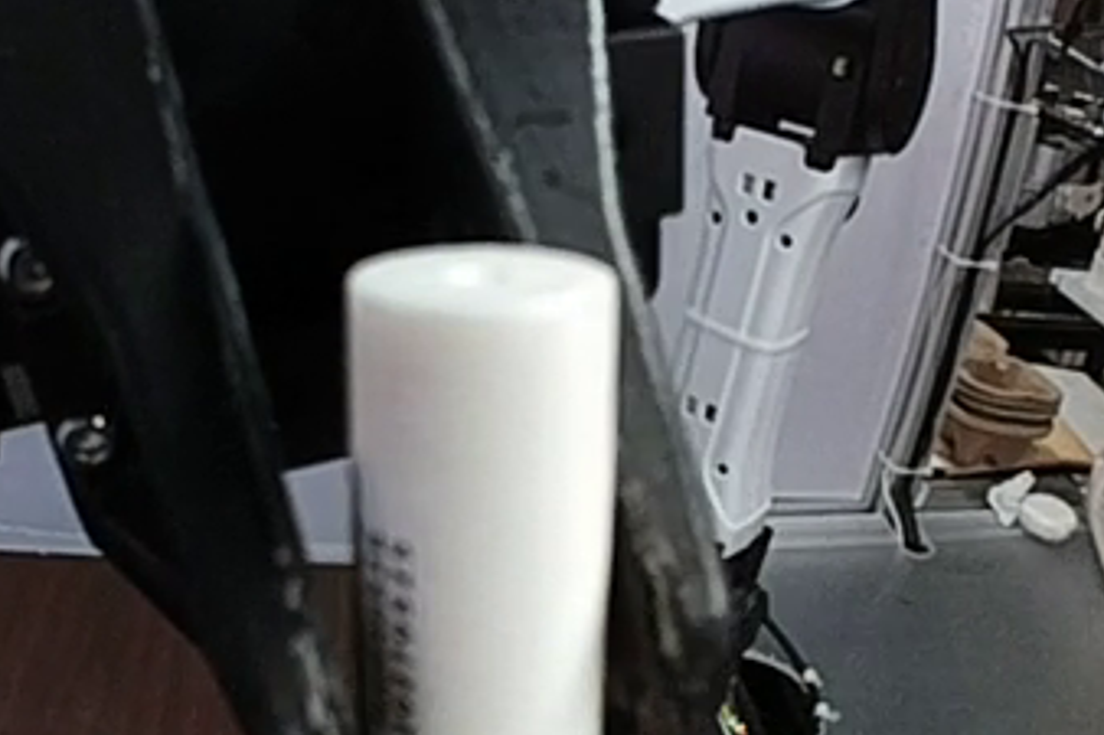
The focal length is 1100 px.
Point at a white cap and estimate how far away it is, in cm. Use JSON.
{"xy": [481, 347], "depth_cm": 5.4}
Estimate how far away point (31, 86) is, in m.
0.086
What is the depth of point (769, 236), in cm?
45.2
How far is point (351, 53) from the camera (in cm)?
11.0
